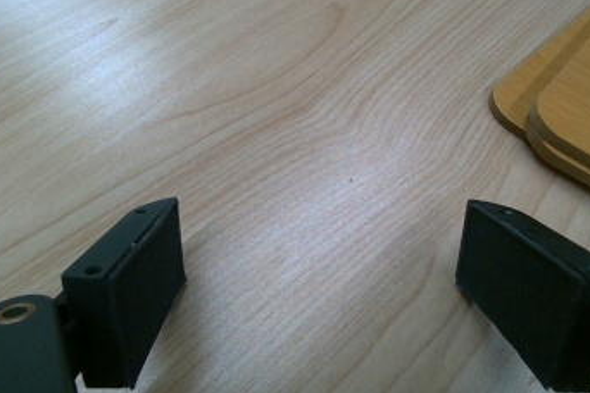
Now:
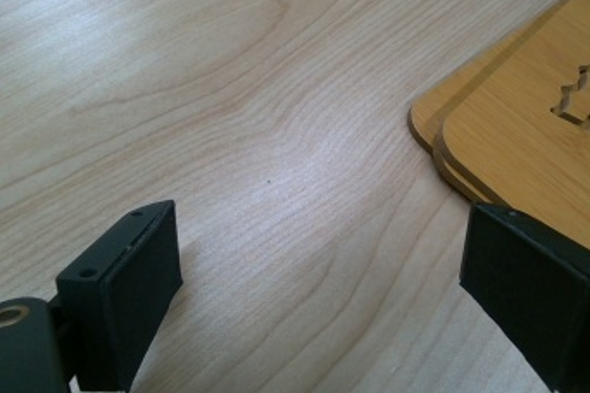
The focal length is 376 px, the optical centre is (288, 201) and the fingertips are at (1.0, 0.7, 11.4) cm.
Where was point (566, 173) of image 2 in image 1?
out of view
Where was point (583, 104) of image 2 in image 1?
out of view
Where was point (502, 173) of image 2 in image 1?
out of view
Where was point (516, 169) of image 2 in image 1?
out of view
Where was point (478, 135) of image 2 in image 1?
[580, 111]
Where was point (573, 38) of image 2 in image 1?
out of view
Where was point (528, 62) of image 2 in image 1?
out of view
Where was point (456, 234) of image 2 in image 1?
[571, 221]
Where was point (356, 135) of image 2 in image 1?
[436, 126]
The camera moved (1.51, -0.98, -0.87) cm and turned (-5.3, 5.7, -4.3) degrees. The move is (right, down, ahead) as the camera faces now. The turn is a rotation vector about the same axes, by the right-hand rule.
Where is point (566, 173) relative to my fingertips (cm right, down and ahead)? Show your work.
In image 1: out of view, so can't triangulate
Estimated depth ≈ 13.4 cm
Right of the camera = (x - centre x) * depth / focal length = (566 - 288) * 13.4 / 376 = 9.9 cm
Down from the camera = (y - centre y) * depth / focal length = (173 - 201) * 13.4 / 376 = -1.0 cm
Offset = (right, down, depth) - fingertips = (9.9, -1.0, 13.4) - (1.0, 0.7, 11.4) = (8.9, -1.7, 2.0) cm
Between the fingers? no
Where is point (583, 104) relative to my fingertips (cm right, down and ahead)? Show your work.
In image 1: out of view, so can't triangulate
Estimated depth ≈ 14.8 cm
Right of the camera ≈ 11.8 cm
Down from the camera ≈ -3.9 cm
Offset = (right, down, depth) - fingertips = (11.8, -3.9, 14.8) - (1.0, 0.7, 11.4) = (10.8, -4.6, 3.4) cm
Between the fingers? no
